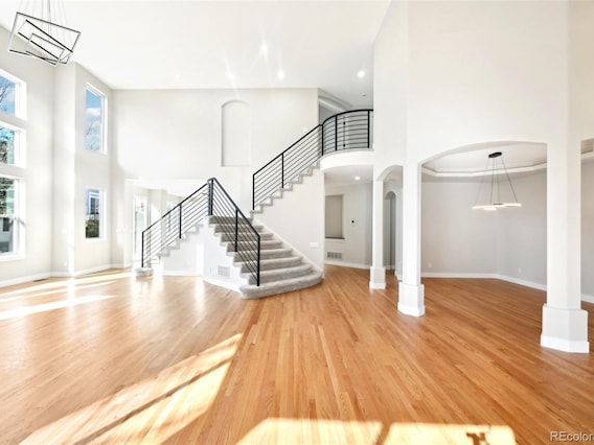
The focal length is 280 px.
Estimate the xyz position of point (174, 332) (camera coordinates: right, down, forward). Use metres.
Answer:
(-1.59, 1.42, 3.47)

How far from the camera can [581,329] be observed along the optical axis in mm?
3318

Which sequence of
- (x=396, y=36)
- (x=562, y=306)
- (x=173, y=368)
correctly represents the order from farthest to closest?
(x=396, y=36), (x=562, y=306), (x=173, y=368)

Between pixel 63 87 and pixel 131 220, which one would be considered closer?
pixel 63 87

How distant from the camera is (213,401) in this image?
6.99 ft

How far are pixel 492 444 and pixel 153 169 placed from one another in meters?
9.45

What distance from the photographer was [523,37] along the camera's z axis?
372 cm

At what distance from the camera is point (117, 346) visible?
3.05m

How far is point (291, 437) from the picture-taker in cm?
181

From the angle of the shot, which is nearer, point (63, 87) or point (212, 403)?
point (212, 403)

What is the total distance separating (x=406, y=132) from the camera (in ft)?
15.1

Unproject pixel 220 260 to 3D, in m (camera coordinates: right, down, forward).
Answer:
(-1.74, 0.85, 6.08)

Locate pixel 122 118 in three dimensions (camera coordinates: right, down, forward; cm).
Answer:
(-559, -333, 854)

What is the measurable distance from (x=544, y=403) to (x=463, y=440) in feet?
3.16

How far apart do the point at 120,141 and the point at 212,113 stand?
3074 millimetres

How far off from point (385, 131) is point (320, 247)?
3.40 metres

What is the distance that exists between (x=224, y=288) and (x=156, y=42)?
604cm

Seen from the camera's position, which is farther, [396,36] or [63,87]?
[63,87]

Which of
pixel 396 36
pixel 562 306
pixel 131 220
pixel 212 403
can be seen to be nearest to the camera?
pixel 212 403

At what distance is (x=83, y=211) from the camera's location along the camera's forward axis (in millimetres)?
7224

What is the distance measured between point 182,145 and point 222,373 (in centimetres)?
783

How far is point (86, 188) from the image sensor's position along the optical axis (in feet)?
24.5

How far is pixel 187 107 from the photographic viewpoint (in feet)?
28.4
